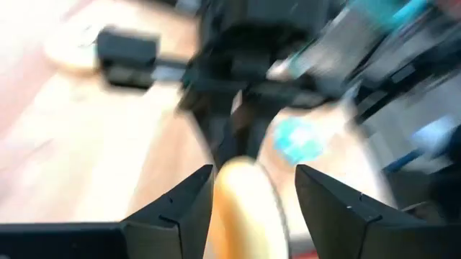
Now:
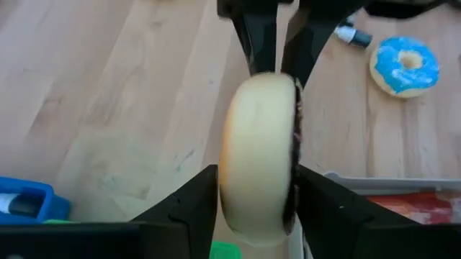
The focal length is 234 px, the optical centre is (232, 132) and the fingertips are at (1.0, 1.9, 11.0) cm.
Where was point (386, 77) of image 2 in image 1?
[283, 153]
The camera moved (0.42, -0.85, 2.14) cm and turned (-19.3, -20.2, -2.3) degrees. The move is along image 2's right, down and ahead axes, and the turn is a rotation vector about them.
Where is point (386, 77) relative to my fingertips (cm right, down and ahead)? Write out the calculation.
In image 1: (283, 153)
Lens distortion: small
Without the rotation = (283, 153) rotated by (19.3, 20.2, 2.3) degrees = (386, 73)
Disparity in y = 73 - 77 = -4 px, too small to triangulate
Estimated depth ≈ 28.9 cm
Right of the camera ≈ 19.2 cm
Down from the camera ≈ -6.9 cm
Offset = (right, down, depth) - fingertips = (19.2, -6.9, 28.9) - (1.0, 1.9, 11.0) = (18.2, -8.8, 17.9) cm
Between the fingers? no
